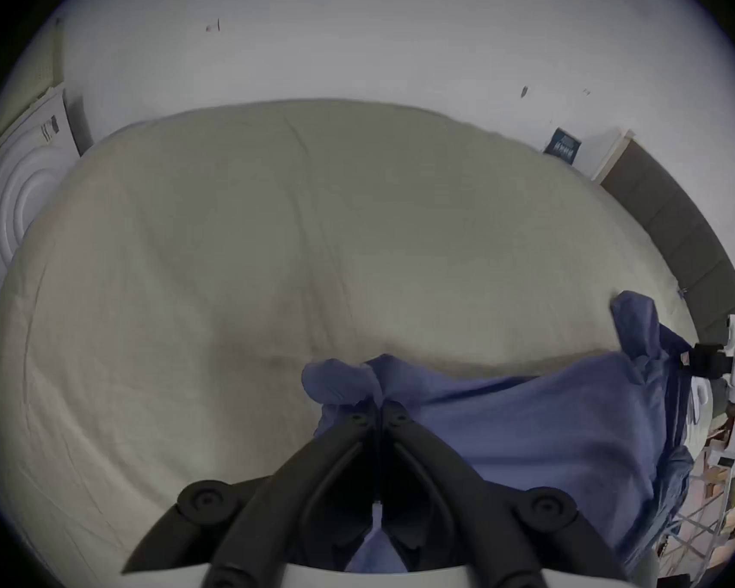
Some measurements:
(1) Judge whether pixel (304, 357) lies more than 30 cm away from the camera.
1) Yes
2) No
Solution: 2
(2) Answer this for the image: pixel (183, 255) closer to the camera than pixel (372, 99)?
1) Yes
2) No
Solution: 1
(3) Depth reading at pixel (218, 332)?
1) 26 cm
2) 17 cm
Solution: 2
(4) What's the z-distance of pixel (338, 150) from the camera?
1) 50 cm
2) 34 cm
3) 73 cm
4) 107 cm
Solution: 2
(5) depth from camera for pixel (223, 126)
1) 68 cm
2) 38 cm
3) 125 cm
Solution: 2
